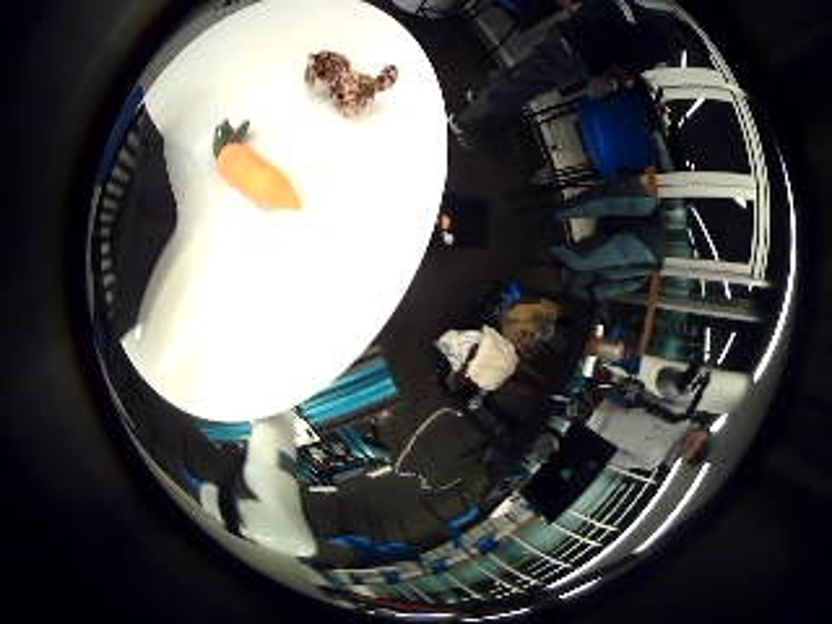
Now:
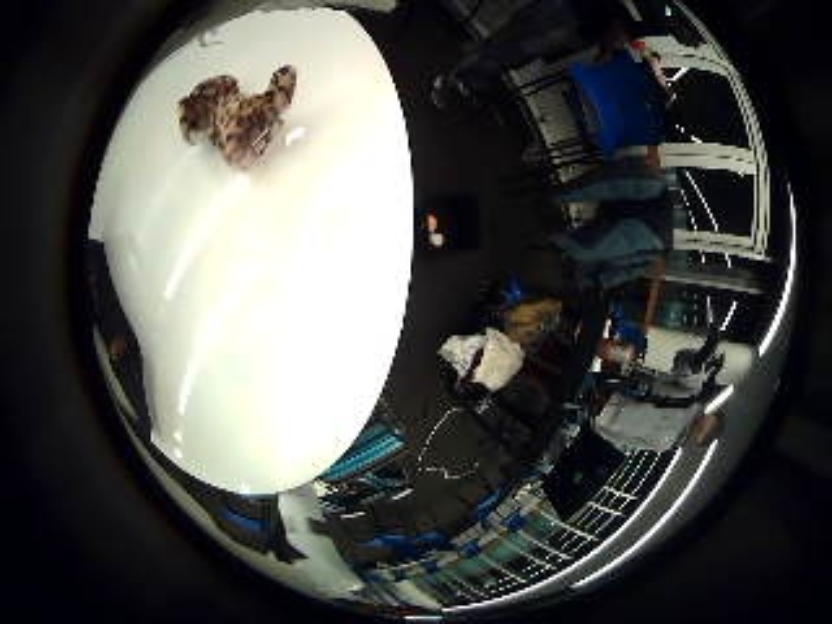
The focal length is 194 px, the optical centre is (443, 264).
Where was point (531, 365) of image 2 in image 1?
[523, 375]
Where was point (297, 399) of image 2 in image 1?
[328, 288]
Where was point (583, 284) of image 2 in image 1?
[579, 295]
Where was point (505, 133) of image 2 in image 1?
[518, 155]
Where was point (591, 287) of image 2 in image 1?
[586, 299]
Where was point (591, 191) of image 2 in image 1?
[591, 207]
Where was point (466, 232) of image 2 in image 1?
[475, 234]
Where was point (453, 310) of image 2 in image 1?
[453, 312]
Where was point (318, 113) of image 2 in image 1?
[395, 99]
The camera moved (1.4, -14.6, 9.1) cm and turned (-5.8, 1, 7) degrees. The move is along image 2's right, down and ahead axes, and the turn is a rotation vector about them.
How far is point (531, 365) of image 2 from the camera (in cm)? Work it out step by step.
Same point in image 1: (523, 375)
Lens distortion: too large to triangulate
Depth ≈ 134.2 cm
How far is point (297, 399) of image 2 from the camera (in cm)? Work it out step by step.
Same point in image 1: (328, 288)
Lens distortion: too large to triangulate
Depth ≈ 18.1 cm
